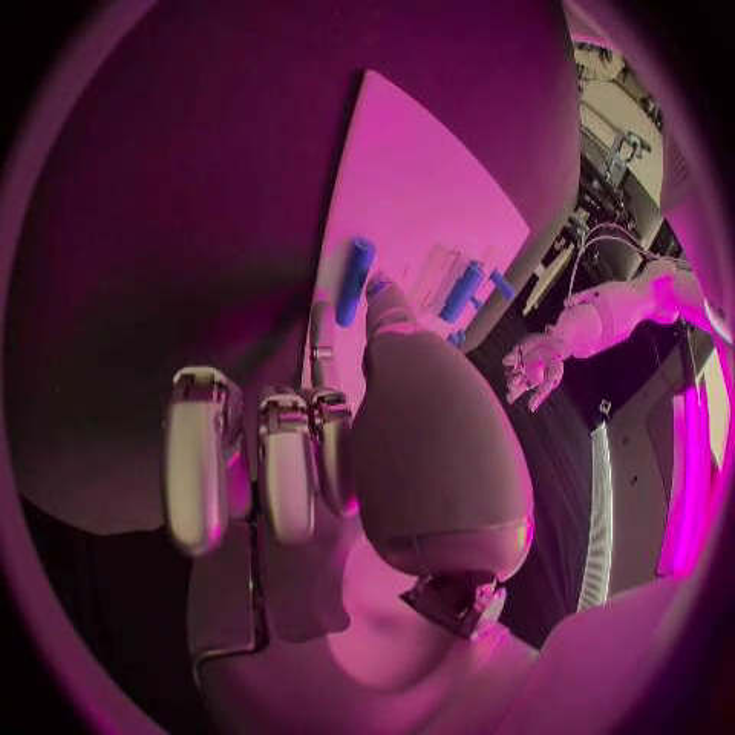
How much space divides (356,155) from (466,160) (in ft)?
0.319

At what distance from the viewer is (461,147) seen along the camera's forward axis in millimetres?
105

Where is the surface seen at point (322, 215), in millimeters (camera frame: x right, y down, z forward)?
(-22, -65, 97)

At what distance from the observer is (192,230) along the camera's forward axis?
0.198ft

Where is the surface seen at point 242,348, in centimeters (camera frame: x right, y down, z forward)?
(-7.8, -0.9, 12.0)

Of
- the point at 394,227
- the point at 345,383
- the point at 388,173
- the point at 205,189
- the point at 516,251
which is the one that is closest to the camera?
the point at 205,189

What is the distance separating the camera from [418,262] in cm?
16.9

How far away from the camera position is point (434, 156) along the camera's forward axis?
102 mm

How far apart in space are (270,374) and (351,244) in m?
0.100

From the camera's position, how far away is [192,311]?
0.082 metres

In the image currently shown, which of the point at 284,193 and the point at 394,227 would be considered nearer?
the point at 284,193

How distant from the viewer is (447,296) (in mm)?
212

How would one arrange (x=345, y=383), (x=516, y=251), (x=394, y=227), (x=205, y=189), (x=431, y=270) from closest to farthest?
1. (x=205, y=189)
2. (x=394, y=227)
3. (x=431, y=270)
4. (x=345, y=383)
5. (x=516, y=251)

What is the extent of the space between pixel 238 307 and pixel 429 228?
5.73 inches

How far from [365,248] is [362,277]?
0.015 meters

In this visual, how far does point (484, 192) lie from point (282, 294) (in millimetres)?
193

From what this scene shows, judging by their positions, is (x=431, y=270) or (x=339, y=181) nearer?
(x=339, y=181)

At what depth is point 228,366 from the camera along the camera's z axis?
12.1 centimetres

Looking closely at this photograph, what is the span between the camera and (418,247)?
15.6 cm

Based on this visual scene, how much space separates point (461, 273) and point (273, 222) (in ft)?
0.595

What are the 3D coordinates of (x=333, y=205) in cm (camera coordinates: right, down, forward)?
(-1.6, -6.7, 9.5)

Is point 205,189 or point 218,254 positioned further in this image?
point 218,254

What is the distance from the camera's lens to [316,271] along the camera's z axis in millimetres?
120
